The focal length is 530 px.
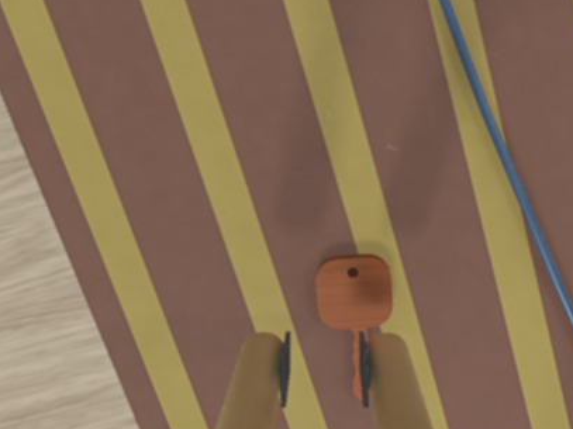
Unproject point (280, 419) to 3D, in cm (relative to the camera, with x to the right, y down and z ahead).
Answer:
(-0.2, 7.8, 21.2)

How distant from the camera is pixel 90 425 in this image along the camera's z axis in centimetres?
124.4

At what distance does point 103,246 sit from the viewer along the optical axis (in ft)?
0.650

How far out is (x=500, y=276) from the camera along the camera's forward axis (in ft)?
0.616

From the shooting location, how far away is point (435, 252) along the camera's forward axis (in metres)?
0.187

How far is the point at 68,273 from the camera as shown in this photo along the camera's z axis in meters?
1.143

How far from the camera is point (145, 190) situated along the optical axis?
191 mm

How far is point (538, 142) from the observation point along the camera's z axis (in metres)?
0.173

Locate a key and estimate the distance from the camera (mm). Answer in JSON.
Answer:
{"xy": [354, 297], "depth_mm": 191}

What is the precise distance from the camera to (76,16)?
175mm
